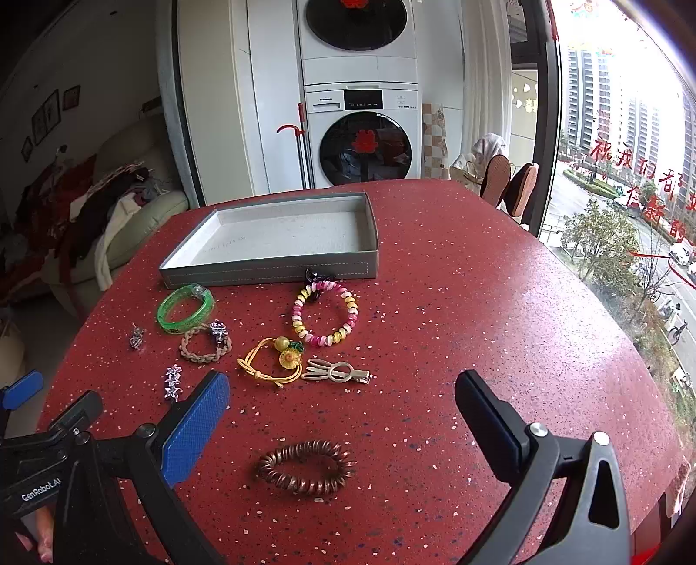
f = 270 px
How much farther into the scene does the grey tray at <270, 272> lie than the spot at <425, 490> (inches)? Just the number.

6.6

How much farther into the scene does the silver pendant at <136, 337> lie than the star hair clip at <172, 383> (inches)? Just the number.

1.8

How much farther into the scene does the spot at <263, 330> lie than the beige hair clip at <337, 373> (inches)? Just the number.

1.8

How much farther into the scene does the spot at <217, 368> lie than the spot at <471, 470> (inches)? Just the number.

3.2

the depth at the sunflower at <291, 358> (inches)? Just the number.

8.4

Range to the spot at <195, 333> (inches)? Just the number.

9.9

Depth reading at the spot at <376, 304> (inches)? Just the number.

10.7

Tell me the distance between the camera and the spot at <373, 295>. (in inches) Just the number.

11.1

